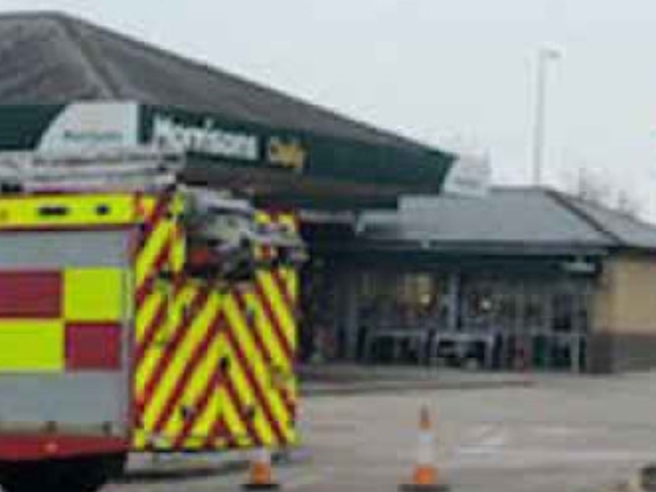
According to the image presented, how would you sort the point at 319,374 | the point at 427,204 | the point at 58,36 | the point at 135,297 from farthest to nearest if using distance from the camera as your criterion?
1. the point at 427,204
2. the point at 319,374
3. the point at 58,36
4. the point at 135,297

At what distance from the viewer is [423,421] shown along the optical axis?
20.6 m

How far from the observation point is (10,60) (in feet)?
109

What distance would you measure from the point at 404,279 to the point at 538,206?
4.16 meters

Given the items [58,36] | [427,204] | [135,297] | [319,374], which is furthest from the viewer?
[427,204]

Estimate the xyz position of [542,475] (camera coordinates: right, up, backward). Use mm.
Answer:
(2156, -2320, -21537)

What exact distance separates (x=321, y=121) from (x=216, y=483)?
17.7m

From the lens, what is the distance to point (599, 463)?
23311 millimetres

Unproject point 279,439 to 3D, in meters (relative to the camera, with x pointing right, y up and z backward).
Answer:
(-0.40, -1.59, -17.24)

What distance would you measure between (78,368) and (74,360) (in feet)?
0.22

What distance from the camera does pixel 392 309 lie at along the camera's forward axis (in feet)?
181

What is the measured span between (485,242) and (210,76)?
17.3 meters

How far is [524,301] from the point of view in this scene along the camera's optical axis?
5399 cm

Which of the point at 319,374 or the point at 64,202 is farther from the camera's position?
the point at 319,374

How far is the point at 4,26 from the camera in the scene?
36.0 metres

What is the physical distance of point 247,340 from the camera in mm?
16619

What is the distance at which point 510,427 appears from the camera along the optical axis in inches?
1183

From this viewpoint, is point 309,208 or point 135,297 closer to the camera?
point 135,297

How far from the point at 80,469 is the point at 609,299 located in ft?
121

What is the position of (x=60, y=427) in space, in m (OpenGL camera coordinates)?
(-1.97, -1.34, -15.40)

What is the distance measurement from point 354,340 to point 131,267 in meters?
40.1

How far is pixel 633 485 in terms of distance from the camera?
1962 centimetres
